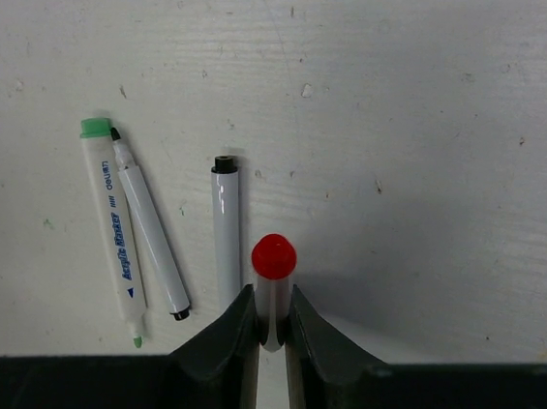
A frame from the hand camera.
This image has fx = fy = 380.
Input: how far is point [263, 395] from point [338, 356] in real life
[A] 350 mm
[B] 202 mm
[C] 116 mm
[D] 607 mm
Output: [C] 116 mm
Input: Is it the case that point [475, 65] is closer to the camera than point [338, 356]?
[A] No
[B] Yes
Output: [A] No
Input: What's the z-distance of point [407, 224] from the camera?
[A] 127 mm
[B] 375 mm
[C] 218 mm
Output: [A] 127 mm
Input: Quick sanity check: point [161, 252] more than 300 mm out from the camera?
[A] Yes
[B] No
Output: [B] No
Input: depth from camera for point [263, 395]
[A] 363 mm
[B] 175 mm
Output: [B] 175 mm
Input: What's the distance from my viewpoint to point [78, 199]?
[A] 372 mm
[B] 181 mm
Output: [B] 181 mm
